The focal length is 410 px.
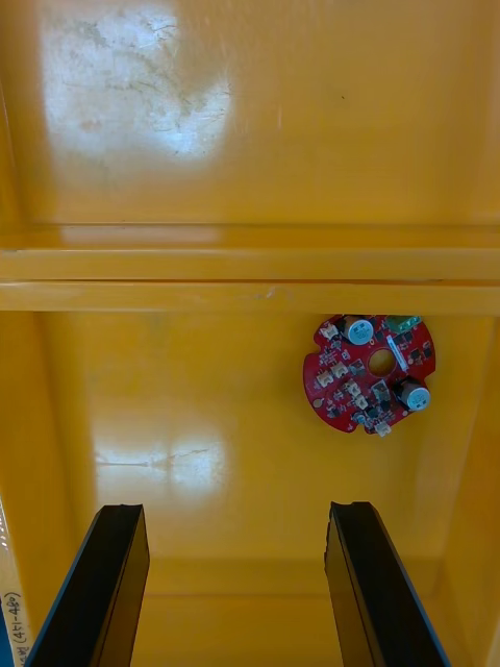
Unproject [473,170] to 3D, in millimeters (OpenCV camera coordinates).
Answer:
(137, -90, 237)

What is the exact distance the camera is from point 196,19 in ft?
0.698

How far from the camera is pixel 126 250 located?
18.9 cm

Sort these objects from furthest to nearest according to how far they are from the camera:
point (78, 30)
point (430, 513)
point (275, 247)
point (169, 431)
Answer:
point (430, 513) → point (169, 431) → point (78, 30) → point (275, 247)

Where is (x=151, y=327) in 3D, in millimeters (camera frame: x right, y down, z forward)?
(-57, 3, 266)

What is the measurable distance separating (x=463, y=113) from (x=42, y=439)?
1.081 ft

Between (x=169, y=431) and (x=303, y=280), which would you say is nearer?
(x=303, y=280)

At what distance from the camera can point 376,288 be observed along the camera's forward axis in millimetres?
194

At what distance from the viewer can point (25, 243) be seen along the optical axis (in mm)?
201

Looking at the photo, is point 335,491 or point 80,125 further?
point 335,491

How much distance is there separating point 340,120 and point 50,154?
166 mm

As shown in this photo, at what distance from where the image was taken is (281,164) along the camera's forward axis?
236 millimetres

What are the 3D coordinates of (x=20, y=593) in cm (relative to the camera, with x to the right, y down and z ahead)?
(-13.9, 17.1, 25.5)

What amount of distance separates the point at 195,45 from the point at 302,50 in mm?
58

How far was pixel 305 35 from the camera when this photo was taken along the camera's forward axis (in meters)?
0.216

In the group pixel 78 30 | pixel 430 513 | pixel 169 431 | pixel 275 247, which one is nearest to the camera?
pixel 275 247

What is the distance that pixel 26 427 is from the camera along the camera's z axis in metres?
0.258

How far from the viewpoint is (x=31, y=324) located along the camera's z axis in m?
0.259

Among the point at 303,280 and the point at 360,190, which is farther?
the point at 360,190

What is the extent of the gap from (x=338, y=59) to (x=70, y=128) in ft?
0.501

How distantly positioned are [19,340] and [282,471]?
20.1 cm

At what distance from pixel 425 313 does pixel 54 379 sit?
23.6 centimetres

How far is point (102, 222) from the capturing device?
24.6cm
